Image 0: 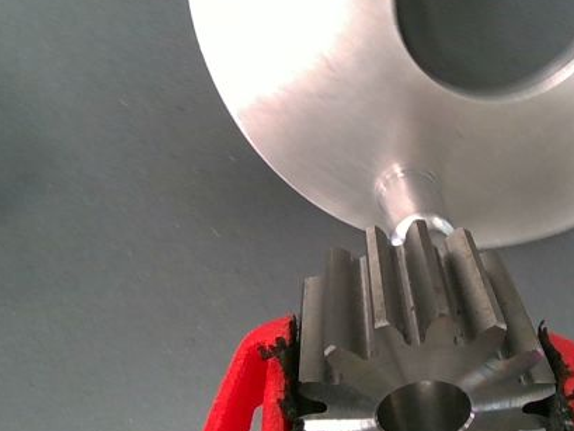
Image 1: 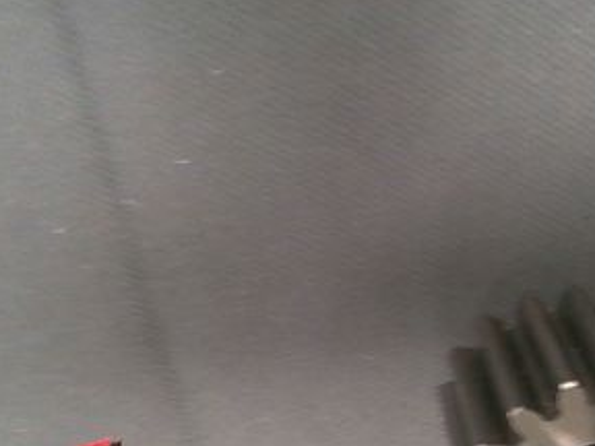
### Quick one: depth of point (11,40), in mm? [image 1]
116 millimeters

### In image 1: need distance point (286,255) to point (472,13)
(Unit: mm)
47 millimeters

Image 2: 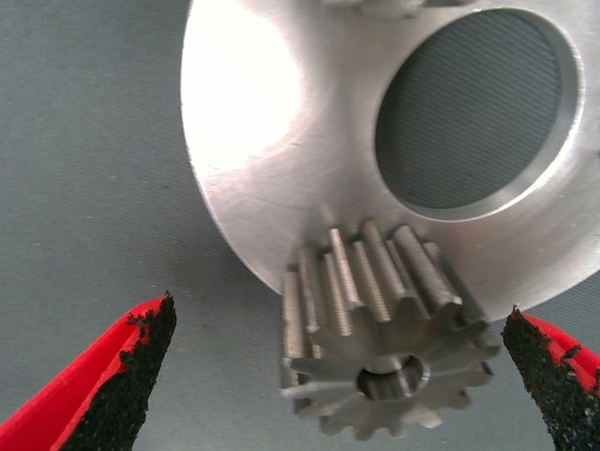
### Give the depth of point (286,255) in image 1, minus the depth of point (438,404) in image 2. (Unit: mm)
43 millimeters

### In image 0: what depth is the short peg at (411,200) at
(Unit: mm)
128 millimeters

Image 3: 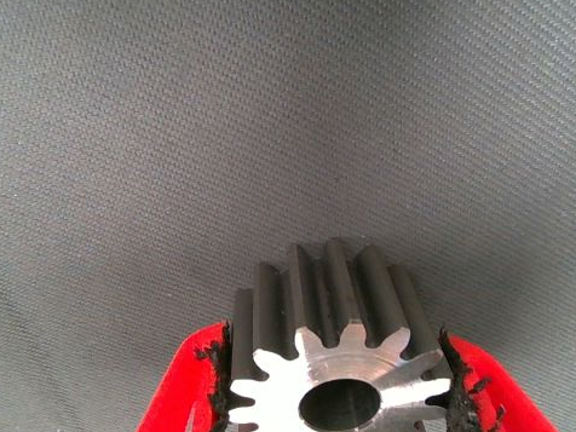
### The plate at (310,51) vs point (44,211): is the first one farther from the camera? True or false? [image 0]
false

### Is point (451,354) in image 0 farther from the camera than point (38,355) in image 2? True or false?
false

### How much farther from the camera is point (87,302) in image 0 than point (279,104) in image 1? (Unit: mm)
56 millimeters

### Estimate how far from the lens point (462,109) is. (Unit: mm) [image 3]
86 millimeters

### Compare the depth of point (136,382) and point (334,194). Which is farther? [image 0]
point (136,382)

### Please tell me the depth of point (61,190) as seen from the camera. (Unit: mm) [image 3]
89 millimeters

